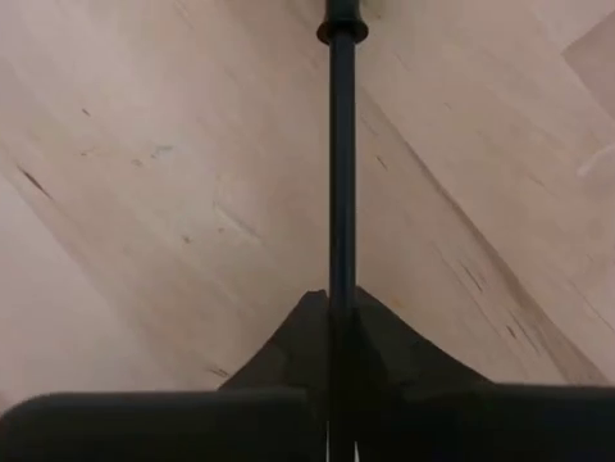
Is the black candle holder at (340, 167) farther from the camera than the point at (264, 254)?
No

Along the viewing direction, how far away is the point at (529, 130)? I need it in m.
Approx. 0.11 m

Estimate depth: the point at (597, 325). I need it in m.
Approx. 0.12 m

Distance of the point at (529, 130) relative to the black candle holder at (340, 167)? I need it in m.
Approx. 0.06 m

